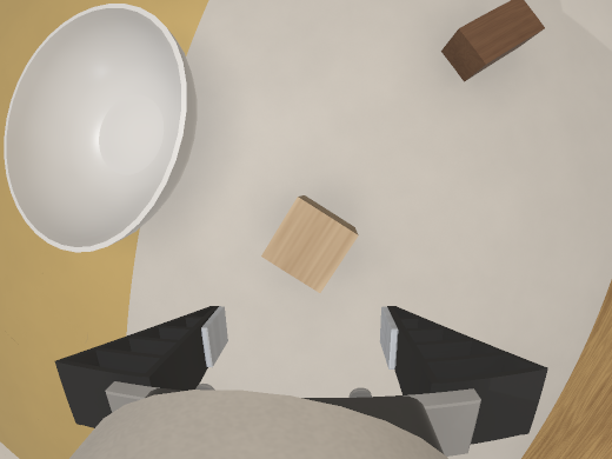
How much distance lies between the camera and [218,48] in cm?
21.7

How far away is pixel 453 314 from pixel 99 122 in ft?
0.97

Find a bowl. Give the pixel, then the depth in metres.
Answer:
(99, 127), 0.227 metres

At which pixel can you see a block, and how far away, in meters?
(310, 243), 0.189 meters

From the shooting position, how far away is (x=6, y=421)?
294mm

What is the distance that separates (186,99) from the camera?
0.16m

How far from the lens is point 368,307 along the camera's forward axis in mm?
229

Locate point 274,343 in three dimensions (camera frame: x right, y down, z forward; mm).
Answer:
(-23, 80, 238)

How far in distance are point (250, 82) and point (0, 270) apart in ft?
1.00

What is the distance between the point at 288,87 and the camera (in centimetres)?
21.7

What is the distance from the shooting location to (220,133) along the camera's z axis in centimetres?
22.4

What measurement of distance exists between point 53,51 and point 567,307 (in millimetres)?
419

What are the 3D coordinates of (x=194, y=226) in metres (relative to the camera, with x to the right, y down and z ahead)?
(-0.076, -0.002, 0.233)

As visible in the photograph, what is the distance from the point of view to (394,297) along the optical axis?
0.23 m

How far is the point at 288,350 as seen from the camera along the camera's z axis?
23.8 centimetres

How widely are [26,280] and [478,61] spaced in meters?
0.40
